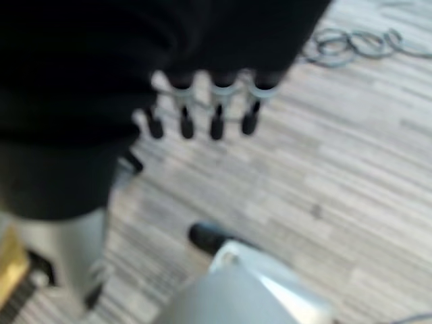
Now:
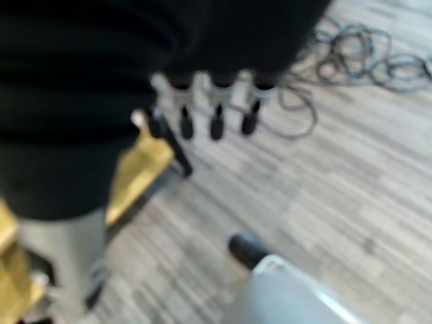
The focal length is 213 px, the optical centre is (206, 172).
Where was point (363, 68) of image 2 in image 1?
hidden
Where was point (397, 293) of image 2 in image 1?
[346, 250]
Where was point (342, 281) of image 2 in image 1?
[297, 248]
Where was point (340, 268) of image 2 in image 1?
[294, 237]
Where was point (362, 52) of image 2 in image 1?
hidden
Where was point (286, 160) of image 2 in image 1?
[235, 143]
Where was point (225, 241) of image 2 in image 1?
[184, 232]
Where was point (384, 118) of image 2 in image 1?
[318, 92]
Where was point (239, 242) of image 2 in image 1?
[198, 230]
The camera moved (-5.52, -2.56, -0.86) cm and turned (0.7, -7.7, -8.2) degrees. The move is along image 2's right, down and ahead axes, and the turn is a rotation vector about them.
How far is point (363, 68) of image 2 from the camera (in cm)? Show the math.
Same point in image 1: hidden, so can't triangulate
Estimated depth ≈ 73.1 cm
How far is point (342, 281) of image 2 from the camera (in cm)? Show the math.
Same point in image 1: (297, 248)
Lens distortion: small
With the camera's turn undone = (297, 248) rotated by (-0.7, 7.7, 8.2) degrees = (320, 271)
Shift in x = 320 − 342 = -22 px
Pixels from centre = 320 − 206 = 114 px
Depth = (focal length × move right − pixels from centre × move ahead) ÷ shift = (213 × (-5.52) − 114 × (-0.86)) ÷ (-22) = (-1175.76 − (-98.04)) ÷ (-22) = -1077.72 ÷ (-22) = 49.0 cm
